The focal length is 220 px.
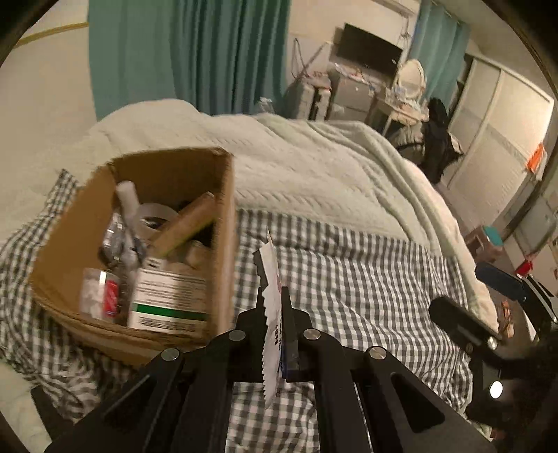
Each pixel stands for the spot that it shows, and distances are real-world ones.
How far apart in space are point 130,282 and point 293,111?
1919 mm

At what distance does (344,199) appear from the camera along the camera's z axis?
1.431 feet

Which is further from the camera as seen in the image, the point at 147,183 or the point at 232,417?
the point at 147,183

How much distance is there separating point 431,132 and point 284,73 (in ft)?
4.555

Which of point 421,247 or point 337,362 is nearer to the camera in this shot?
point 337,362

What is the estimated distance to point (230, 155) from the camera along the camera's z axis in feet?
0.948

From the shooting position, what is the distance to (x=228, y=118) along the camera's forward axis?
63.8 cm

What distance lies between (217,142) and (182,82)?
139.7 centimetres

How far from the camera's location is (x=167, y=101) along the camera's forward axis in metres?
0.602

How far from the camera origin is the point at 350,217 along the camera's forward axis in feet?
1.346

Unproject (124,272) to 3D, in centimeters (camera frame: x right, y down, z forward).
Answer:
(-21.3, 4.8, 25.7)

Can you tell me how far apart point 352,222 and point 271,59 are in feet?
6.280

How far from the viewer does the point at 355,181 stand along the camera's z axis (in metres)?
0.516

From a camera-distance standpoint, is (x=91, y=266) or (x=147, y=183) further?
(x=147, y=183)

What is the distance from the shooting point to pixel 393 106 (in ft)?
4.984

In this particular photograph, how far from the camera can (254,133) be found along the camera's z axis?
1.929 feet

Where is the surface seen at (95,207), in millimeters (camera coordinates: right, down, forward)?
(-266, -48, 241)
